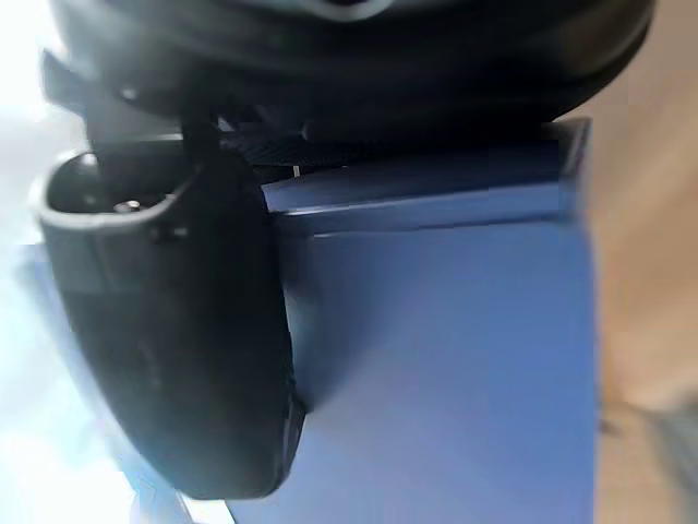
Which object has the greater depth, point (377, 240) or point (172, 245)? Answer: The farther one is point (377, 240).
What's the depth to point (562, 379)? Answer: Point (562, 379) sits about 70 millimetres away.
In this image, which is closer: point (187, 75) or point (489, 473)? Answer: Point (187, 75) is closest.
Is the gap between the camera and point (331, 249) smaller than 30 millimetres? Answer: no
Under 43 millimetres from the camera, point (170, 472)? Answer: no
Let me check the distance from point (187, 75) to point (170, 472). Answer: My estimate is 74 millimetres.
